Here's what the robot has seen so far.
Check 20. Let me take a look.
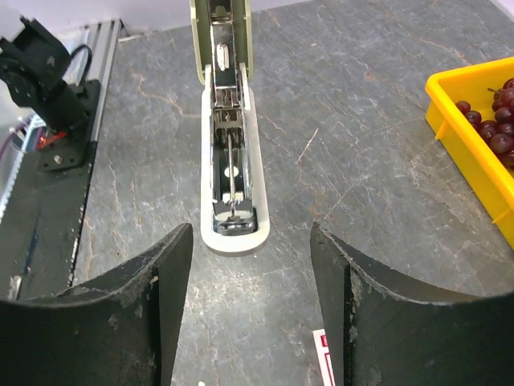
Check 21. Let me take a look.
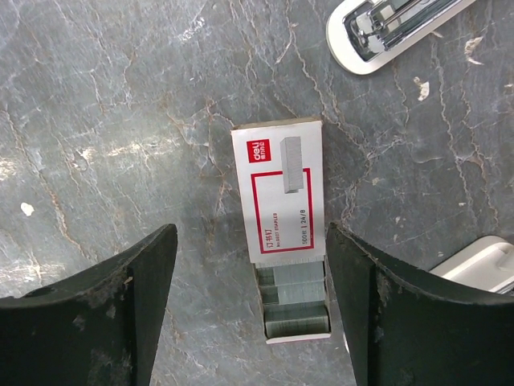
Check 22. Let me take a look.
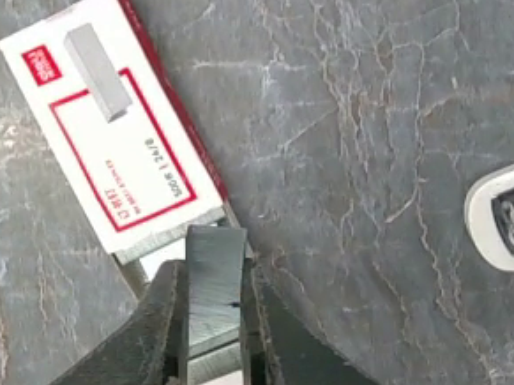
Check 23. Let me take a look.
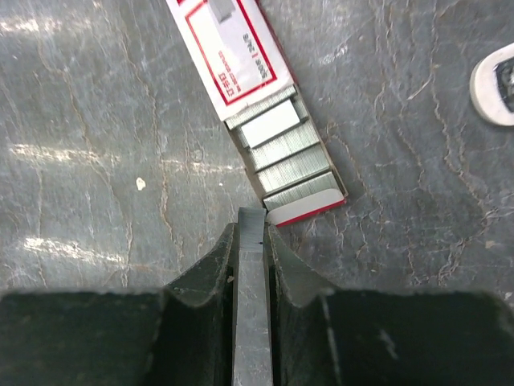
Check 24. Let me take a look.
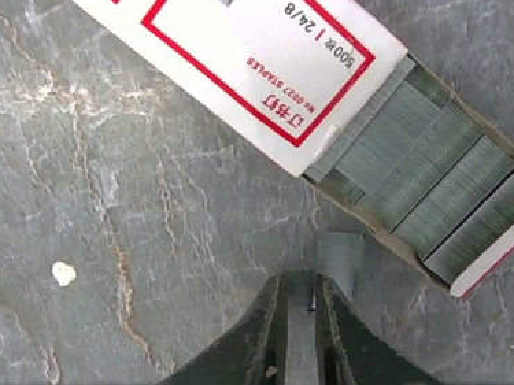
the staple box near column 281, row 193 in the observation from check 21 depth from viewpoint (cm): 14.5
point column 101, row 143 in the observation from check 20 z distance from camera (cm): 48.5
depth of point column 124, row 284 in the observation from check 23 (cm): 20.2
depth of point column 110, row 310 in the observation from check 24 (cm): 15.5
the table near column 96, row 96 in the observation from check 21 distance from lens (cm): 14.2
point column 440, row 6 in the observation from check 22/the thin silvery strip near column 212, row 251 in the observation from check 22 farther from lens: point column 440, row 6 in the observation from check 22
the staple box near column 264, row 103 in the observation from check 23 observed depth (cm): 14.2
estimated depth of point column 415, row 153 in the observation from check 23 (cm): 14.0
